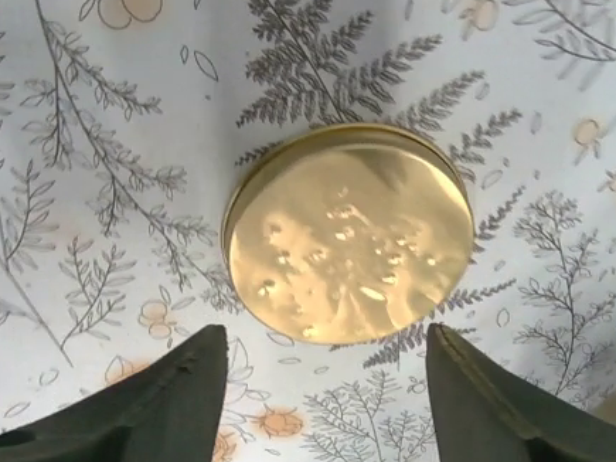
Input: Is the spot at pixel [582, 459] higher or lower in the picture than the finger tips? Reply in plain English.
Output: In the picture, the spot at pixel [582, 459] appears lower than the finger tips.
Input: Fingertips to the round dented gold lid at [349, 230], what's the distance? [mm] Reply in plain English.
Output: Measured at the fingertips, my distance to the round dented gold lid at [349, 230] is 40 mm.
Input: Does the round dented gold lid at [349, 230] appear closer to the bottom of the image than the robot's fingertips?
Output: No.
